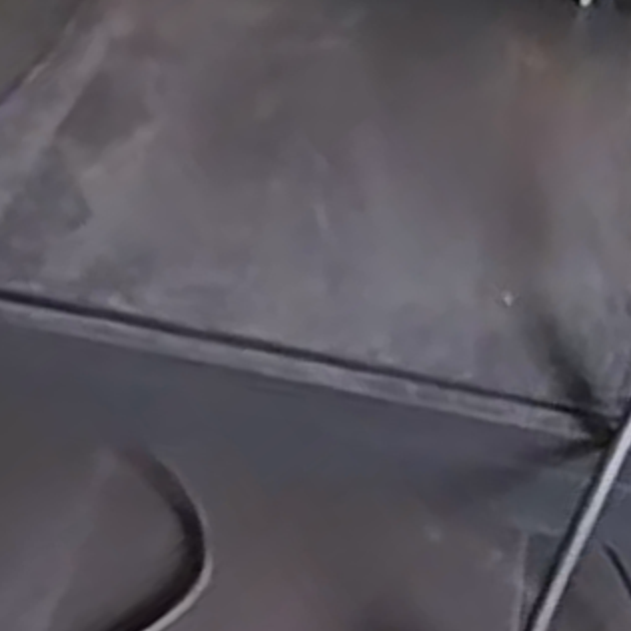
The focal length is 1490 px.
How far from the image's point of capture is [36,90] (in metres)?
0.609

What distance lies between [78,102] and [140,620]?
0.960ft

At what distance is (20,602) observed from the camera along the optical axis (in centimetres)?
77.3

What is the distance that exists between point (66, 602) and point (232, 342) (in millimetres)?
315

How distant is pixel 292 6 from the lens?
0.698 m

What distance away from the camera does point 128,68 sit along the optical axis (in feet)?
2.103

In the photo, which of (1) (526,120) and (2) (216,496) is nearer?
(1) (526,120)

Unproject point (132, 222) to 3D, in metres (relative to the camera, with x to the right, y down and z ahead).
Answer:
(-0.068, -0.035, 0.552)

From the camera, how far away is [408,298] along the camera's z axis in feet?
1.761

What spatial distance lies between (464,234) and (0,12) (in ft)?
0.787

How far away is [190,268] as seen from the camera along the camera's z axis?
0.535m

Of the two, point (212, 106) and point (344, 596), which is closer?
point (212, 106)

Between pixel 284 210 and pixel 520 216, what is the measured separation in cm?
9.1

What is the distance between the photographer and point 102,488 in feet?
2.755

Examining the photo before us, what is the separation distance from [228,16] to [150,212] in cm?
16.2

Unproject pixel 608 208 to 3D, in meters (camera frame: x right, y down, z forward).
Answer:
(0.114, -0.042, 0.588)

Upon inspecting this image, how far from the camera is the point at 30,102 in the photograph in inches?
23.72

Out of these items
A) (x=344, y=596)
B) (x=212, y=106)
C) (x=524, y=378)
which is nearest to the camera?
(x=524, y=378)

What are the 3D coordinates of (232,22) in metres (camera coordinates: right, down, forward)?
(-0.038, -0.135, 0.683)

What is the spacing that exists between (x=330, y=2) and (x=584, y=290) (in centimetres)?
22.5

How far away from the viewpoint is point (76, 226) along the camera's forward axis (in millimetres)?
550

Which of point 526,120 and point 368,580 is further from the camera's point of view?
point 368,580

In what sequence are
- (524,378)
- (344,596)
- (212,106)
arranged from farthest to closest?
1. (344,596)
2. (212,106)
3. (524,378)
